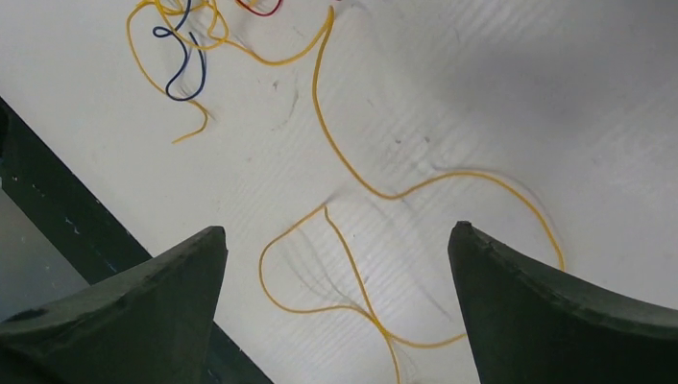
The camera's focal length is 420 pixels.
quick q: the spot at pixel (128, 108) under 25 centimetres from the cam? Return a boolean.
False
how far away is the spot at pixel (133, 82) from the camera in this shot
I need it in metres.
0.318
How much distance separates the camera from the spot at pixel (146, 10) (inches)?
11.2
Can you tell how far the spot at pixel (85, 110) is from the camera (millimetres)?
361
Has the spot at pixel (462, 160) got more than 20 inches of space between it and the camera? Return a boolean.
False
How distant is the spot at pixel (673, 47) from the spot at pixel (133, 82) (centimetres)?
33.3
